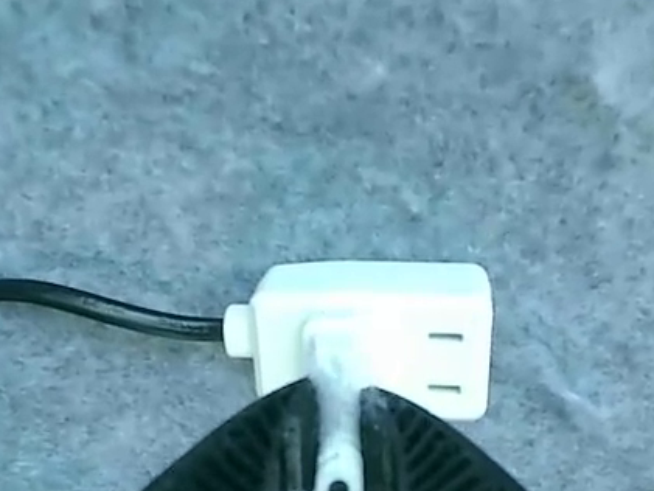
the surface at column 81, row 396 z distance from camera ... 14.9 cm
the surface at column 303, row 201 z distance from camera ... 12.9 cm
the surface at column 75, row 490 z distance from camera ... 15.9 cm
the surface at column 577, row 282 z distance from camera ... 13.2 cm
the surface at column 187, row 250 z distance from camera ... 13.5 cm
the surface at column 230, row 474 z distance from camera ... 10.1 cm
